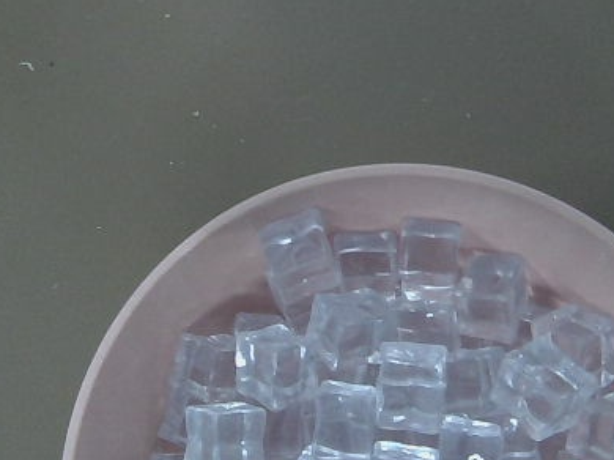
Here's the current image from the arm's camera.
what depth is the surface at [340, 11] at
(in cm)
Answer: 33.2 cm from the camera.
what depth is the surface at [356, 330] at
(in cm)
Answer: 24.9 cm from the camera.
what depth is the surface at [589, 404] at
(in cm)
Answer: 23.5 cm from the camera.
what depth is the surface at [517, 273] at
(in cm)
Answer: 25.2 cm from the camera.
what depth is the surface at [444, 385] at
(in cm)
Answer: 24.3 cm from the camera.
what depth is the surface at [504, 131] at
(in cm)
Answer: 31.6 cm from the camera.
